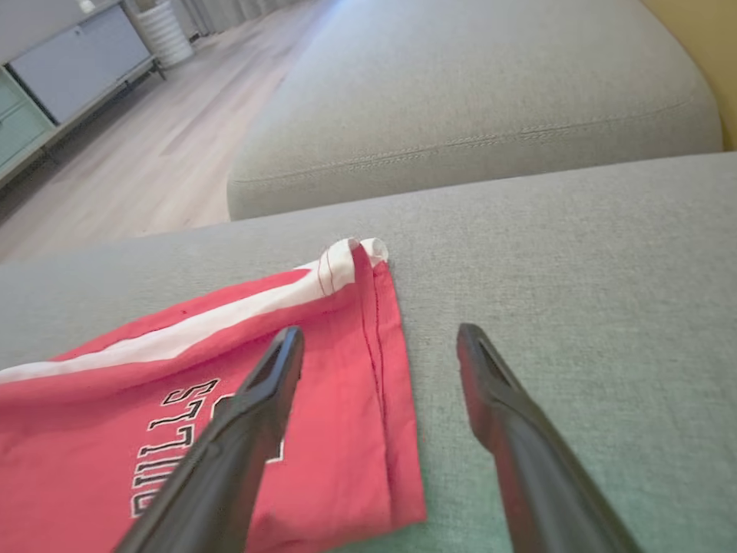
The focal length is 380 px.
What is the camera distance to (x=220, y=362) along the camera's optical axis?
0.182m

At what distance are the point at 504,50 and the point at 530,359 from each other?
41.6cm

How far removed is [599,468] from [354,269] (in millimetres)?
128

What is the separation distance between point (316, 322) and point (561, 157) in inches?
12.15

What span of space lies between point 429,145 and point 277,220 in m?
0.183

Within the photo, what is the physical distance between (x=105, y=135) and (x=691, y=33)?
2597 millimetres

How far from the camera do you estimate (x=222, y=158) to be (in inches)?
57.78

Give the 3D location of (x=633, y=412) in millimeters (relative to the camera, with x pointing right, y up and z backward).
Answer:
(98, -50, -132)

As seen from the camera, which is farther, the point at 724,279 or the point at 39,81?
the point at 39,81

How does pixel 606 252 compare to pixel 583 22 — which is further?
pixel 583 22

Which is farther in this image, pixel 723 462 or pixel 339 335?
pixel 339 335

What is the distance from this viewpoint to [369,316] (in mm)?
186

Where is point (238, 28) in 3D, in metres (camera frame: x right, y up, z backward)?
(-1.041, 1.981, -3.155)

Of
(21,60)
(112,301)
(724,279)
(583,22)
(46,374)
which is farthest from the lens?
(21,60)

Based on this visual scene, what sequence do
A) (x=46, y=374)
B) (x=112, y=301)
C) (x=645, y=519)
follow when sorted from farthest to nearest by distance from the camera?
(x=112, y=301), (x=46, y=374), (x=645, y=519)

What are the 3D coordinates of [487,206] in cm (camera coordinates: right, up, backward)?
(7.8, 4.5, -24.8)

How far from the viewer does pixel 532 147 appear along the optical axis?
1.212 feet

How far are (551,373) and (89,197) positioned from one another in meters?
1.965

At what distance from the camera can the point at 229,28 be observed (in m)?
3.321

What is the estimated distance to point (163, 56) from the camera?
2.806 meters

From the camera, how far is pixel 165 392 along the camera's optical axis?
176 mm

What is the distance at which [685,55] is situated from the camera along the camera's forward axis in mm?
376

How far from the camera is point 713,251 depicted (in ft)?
0.571
